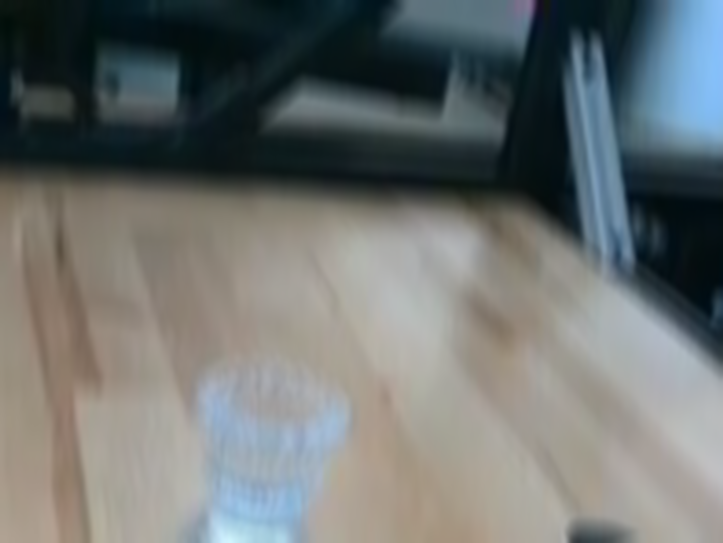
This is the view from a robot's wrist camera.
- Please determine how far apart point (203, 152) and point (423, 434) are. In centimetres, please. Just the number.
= 29.8
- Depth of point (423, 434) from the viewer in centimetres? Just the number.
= 47.6
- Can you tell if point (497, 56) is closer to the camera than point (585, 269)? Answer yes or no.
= no
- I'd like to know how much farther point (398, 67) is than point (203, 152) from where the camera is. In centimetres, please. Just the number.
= 19.4
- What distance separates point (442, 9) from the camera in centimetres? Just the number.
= 96.0
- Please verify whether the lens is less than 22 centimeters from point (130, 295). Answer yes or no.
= no
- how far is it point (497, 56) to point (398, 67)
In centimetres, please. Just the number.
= 7.0
